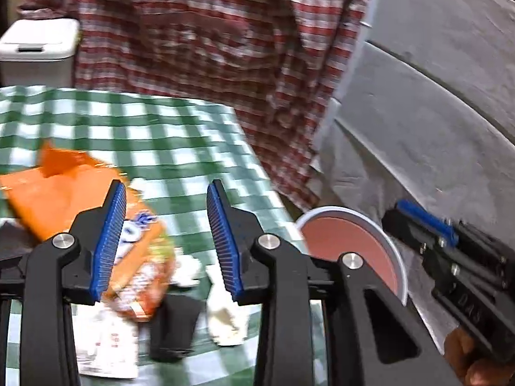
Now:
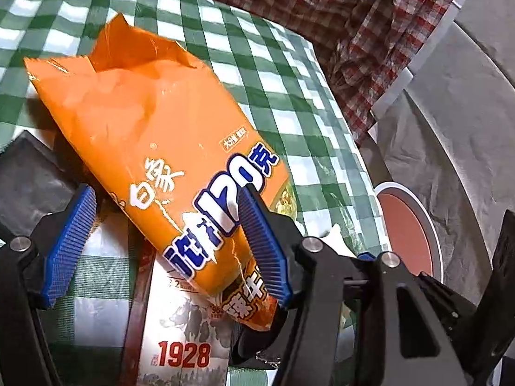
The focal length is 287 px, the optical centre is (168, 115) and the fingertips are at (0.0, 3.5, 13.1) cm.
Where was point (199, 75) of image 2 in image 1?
[103, 174]
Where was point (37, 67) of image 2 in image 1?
[6, 179]
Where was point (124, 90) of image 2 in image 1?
[58, 188]
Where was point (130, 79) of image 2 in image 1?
[62, 181]
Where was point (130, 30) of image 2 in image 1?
[55, 151]
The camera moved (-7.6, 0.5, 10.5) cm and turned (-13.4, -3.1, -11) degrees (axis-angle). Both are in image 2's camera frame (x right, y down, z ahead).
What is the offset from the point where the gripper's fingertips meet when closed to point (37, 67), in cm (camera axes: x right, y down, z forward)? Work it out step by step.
In image 1: (6, 179)
Lens distortion: too large to triangulate
Depth by eye ≈ 17.7 cm
Right of the camera ≈ -8.8 cm
Down from the camera ≈ -3.3 cm
From the fingertips = (right, down, depth) − fingertips = (-8.8, -3.3, 17.7) − (0.0, 3.5, 13.1) = (-8.8, -6.8, 4.6) cm
Between the fingers? no
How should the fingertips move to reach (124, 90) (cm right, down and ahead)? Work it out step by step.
In image 1: (58, 188)
Lens distortion: too large to triangulate
Depth by eye ≈ 16.9 cm
Right of the camera = (x − centre x) × depth / focal length = (124 − 168) × 16.9 / 287 = -2.6 cm
Down from the camera = (y − centre y) × depth / focal length = (90 − 115) × 16.9 / 287 = -1.5 cm
From the fingertips = (right, down, depth) − fingertips = (-2.6, -1.5, 16.9) − (0.0, 3.5, 13.1) = (-2.6, -5.0, 3.8) cm
Between the fingers? no
